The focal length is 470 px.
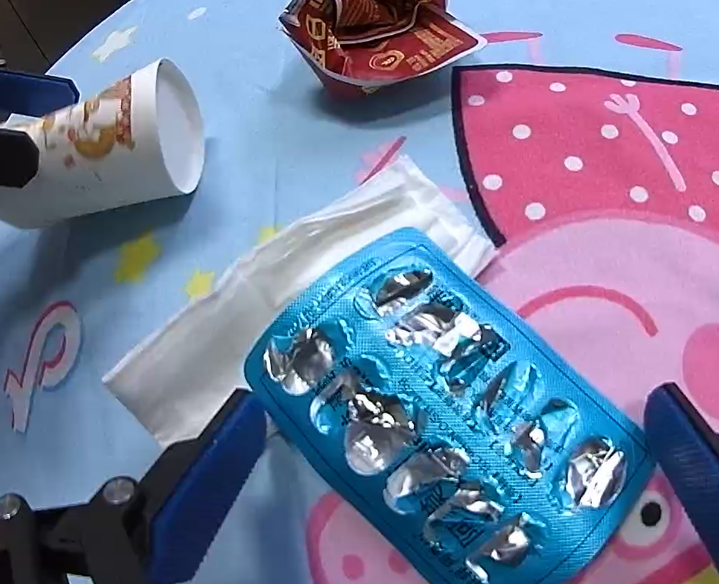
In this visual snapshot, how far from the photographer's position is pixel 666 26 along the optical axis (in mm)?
158

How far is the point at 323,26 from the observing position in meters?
0.163

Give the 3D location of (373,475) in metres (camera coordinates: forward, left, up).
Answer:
(0.104, -0.002, -0.043)

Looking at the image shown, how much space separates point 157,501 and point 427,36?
0.181m

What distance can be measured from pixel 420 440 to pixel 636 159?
0.117 m

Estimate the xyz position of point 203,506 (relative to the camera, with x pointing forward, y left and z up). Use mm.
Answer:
(86, 34, -44)

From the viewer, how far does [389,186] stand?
0.146 meters

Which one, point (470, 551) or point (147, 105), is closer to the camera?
point (470, 551)

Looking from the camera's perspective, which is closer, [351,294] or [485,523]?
[485,523]

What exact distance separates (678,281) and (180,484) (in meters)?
0.139

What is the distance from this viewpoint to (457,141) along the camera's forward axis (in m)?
0.156

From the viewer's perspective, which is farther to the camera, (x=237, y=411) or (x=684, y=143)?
(x=684, y=143)

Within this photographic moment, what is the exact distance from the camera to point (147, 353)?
0.125 meters

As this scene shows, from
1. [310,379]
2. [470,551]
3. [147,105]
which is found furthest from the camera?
[147,105]

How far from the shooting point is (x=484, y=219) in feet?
0.460

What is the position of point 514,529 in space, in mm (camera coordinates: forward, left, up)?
(91, -32, -54)

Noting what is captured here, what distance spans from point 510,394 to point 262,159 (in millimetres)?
128

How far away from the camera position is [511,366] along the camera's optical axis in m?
0.107

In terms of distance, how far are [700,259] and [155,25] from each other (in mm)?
341

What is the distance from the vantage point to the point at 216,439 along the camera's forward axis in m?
0.097

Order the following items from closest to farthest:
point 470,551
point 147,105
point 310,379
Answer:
1. point 470,551
2. point 310,379
3. point 147,105

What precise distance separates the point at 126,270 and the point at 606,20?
23.7cm

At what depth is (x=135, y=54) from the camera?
25.3cm
